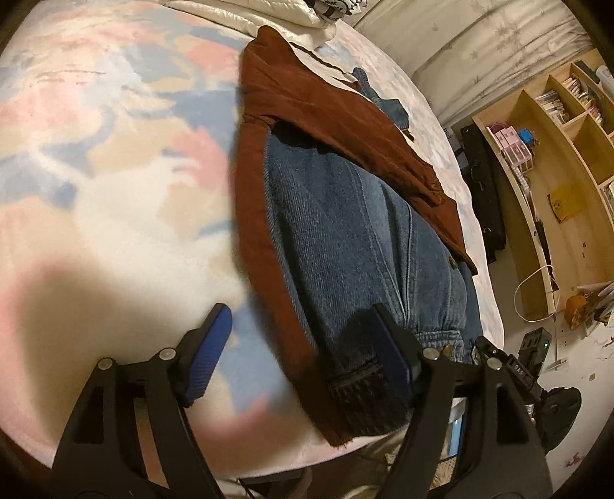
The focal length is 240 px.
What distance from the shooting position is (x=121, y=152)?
0.116 m

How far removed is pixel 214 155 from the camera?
0.161 meters

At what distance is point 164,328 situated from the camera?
4.08 inches

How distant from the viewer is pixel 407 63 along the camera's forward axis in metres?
1.085

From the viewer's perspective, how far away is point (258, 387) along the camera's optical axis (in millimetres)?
116

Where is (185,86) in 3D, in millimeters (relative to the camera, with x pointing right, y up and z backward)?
(-107, 147, -165)

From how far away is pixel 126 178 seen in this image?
0.115 metres

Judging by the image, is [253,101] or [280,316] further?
[253,101]

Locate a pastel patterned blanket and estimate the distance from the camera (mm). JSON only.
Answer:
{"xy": [115, 154], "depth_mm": 114}

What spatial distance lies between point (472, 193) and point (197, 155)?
145.9 centimetres

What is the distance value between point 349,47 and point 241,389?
2.854ft

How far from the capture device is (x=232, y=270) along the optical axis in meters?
0.140

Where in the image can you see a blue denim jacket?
[345,230]

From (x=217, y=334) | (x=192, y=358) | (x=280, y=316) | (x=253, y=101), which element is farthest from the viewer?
(x=253, y=101)

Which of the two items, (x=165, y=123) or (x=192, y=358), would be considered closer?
(x=192, y=358)

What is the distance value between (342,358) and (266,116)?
0.191 metres

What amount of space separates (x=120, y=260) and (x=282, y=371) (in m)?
0.114

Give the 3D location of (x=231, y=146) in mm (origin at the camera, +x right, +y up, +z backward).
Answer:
(-56, 77, -173)

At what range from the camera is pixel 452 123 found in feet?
4.150
